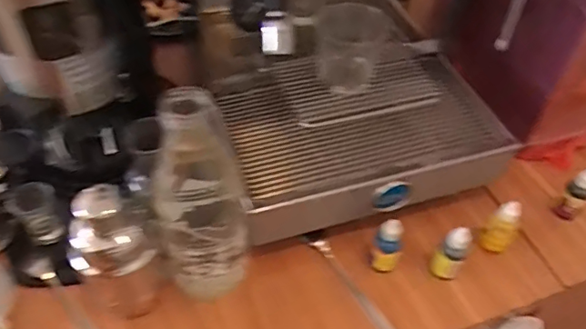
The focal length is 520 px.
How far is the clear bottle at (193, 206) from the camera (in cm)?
49.8
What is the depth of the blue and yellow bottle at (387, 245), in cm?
59.2
